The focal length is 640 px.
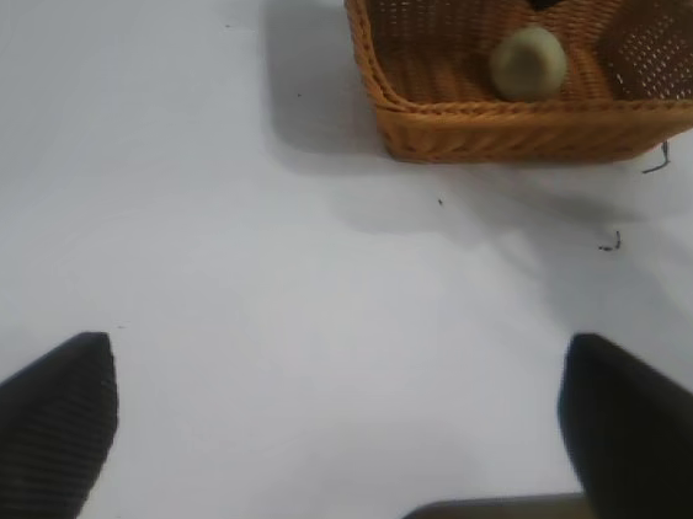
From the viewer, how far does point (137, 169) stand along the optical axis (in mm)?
409

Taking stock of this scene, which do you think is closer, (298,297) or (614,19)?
(298,297)

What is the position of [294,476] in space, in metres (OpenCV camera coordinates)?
(-0.025, 0.106, 0.316)

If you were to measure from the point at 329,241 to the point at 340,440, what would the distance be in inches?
4.90

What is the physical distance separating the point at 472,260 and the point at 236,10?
0.286 meters

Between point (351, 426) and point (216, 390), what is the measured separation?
0.073 metres

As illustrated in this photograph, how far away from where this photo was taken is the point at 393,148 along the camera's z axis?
0.428 m

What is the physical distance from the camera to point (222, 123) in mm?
441

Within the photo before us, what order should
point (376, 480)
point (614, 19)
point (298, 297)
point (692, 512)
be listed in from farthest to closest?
point (614, 19) → point (298, 297) → point (376, 480) → point (692, 512)

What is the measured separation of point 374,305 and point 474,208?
4.12 inches

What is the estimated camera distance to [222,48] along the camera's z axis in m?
0.484

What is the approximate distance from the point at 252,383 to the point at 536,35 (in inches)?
12.22

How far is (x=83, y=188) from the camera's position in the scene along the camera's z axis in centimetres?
39.5

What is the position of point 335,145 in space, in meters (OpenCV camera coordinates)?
(-0.008, -0.080, 0.442)

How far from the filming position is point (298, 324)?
14.26 inches

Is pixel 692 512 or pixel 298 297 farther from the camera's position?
pixel 298 297

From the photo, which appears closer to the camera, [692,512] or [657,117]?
[692,512]

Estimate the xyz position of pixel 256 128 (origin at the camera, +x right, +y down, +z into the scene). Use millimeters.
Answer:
(-63, -92, 443)

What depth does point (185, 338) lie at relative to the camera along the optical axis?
349 millimetres

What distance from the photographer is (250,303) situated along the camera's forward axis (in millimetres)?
365

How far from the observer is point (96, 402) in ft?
0.378

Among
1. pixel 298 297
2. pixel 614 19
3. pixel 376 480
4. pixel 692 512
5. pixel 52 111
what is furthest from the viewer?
pixel 614 19

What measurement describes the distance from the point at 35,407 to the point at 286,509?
0.770 ft
